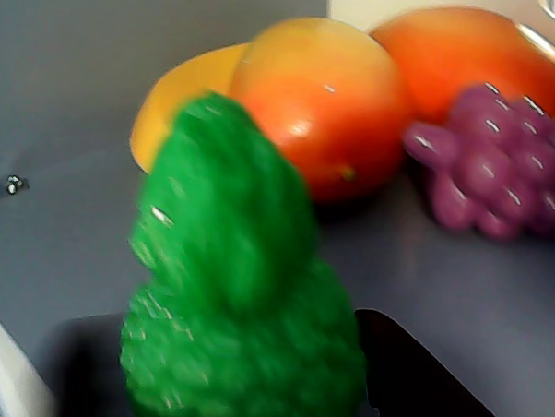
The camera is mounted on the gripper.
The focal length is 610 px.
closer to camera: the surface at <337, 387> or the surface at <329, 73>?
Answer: surface at <337, 387>
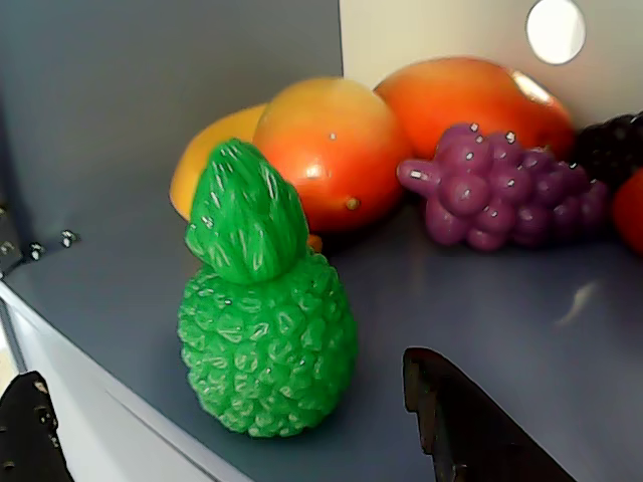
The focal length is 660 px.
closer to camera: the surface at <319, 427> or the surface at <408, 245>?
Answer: surface at <319, 427>
